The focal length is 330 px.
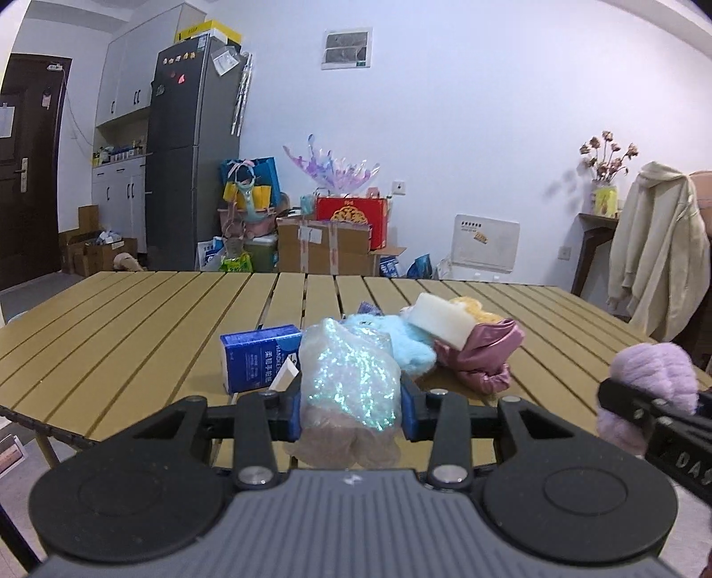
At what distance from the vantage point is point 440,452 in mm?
68

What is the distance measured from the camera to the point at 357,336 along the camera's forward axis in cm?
14.5

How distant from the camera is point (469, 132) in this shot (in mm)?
1901

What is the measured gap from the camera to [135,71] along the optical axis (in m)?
2.022

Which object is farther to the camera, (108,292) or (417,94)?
(417,94)

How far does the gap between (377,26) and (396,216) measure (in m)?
1.462

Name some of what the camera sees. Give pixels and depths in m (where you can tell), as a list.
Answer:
- slatted table (133, 329): 0.394 m
- white foam block (440, 324): 0.286 m
- blue tissue pack (260, 362): 0.291 m
- light blue plush (400, 340)
- fridge (191, 155): 1.850 m
- pink satin scrunchie (487, 355): 0.299 m

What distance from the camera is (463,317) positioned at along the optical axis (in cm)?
29.3

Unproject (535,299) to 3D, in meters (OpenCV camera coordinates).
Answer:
(0.396, 0.006, 0.652)

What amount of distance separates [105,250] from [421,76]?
277.6 cm

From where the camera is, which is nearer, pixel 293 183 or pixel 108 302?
pixel 108 302

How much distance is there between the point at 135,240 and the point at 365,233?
2.159 meters

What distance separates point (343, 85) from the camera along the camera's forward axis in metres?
2.004

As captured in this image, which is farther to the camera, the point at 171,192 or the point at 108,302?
the point at 171,192

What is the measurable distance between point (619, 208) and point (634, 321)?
1.209 m

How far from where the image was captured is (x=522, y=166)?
1869 mm

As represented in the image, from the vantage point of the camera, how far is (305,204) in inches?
80.22

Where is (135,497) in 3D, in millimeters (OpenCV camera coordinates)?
(-41, 37, 44)
